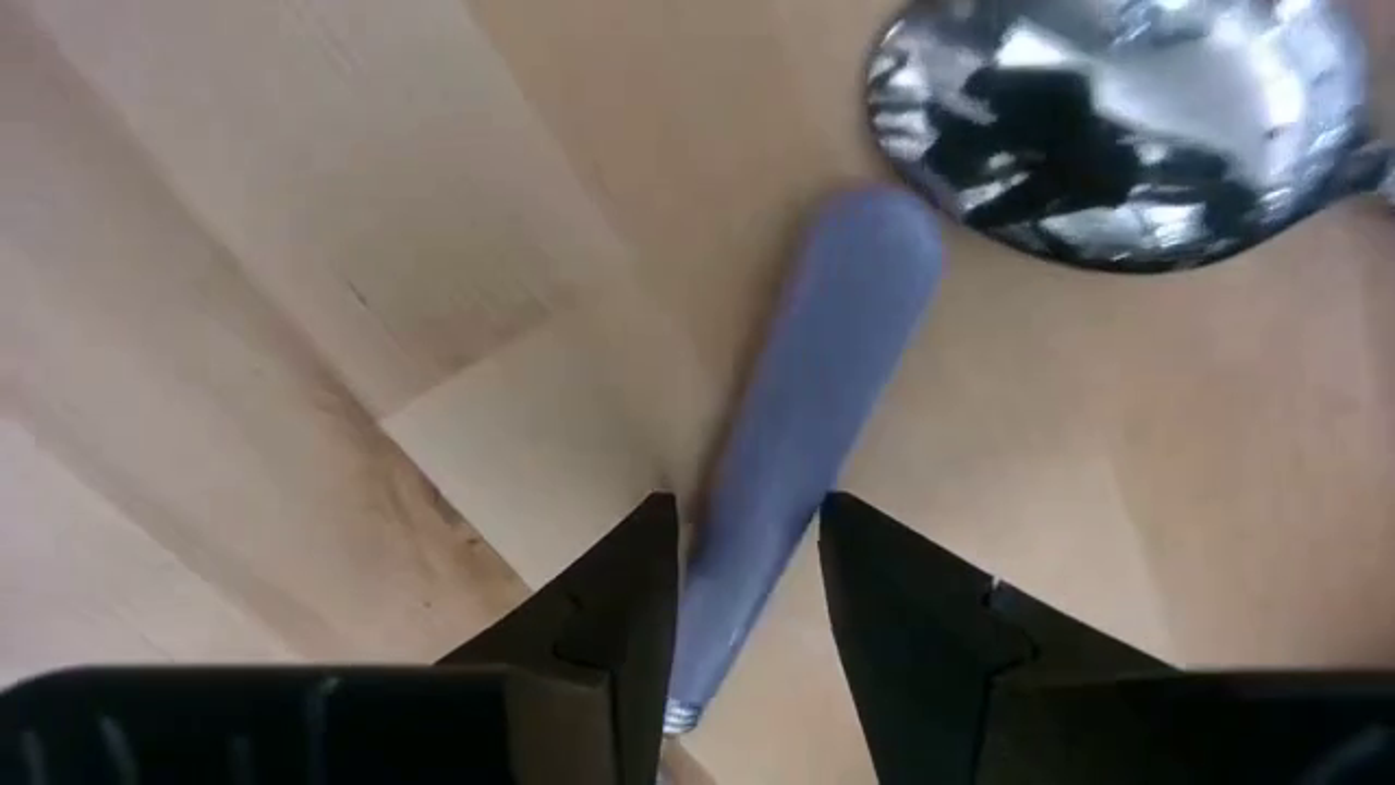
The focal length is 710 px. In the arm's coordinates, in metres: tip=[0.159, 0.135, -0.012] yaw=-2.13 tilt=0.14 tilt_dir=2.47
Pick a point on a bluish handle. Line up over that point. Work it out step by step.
Bluish handle: pixel (796, 437)
Going straight down, the gripper lands at: (760, 516)
Error right in the picture ≈ 0.004 m
Error up in the picture ≈ 0.016 m
Picture right, in the arm's axes = (cos(yaw), sin(yaw)) = (cos(-2.13), sin(-2.13)) = (-0.531, -0.848)
Picture up, in the arm's axes = (-sin(yaw), cos(yaw)) = (0.848, -0.531)
Move = error right · picture right + error up · picture up = 0.004 · (-0.531, -0.848) + 0.016 · (0.848, -0.531) = (0.011, -0.012) m
Goal = tip + move = (0.159, 0.135) + (0.011, -0.012) = (0.170, 0.123) m
Distance to move = √(0.011² + (-0.012)²) = 0.016 m
Already lined up (within 0.02 m)? 0.016 < 0.02, so yes
